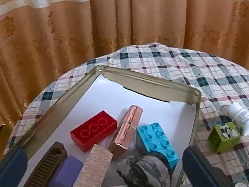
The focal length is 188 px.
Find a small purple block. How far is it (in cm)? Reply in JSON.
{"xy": [67, 173], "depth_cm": 19.0}
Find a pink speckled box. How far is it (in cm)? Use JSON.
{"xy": [89, 180], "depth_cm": 17.8}
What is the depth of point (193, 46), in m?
0.643
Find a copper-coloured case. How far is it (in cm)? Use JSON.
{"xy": [126, 131], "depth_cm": 22.8}
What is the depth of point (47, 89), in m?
0.374
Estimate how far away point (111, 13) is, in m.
0.575
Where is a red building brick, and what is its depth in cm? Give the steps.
Pixel: (93, 135)
Opposite edges: (75, 144), (113, 118)
Span in the image = √((113 − 75)² + (144 − 118)²) = 46 px
Actual span ≈ 6.6 cm
Distance = focal length × actual span ÷ span in the image = 188 × 6.6 ÷ 46 = 27.0 cm
